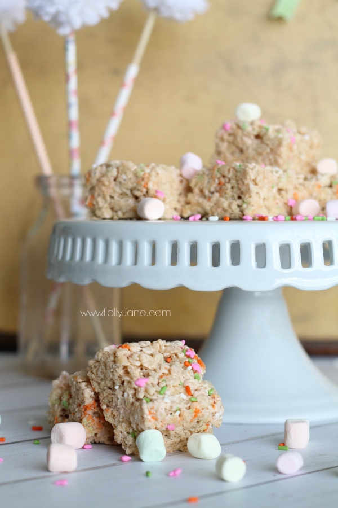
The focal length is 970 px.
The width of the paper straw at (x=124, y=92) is 0.2 in.
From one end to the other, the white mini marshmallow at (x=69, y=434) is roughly 0.5 in.
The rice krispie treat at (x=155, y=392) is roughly 1.8 in across.
